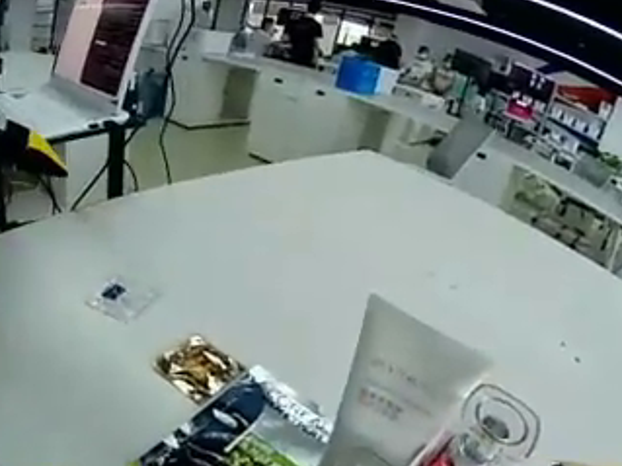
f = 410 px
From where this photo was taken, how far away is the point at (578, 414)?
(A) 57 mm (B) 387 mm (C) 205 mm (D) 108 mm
B

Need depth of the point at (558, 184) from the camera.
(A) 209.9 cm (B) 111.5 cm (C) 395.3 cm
A

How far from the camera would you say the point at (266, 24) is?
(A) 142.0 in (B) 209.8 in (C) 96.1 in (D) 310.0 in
B

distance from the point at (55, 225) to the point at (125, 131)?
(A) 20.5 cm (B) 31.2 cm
B

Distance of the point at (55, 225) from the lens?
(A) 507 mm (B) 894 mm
A

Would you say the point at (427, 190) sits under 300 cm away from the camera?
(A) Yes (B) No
A

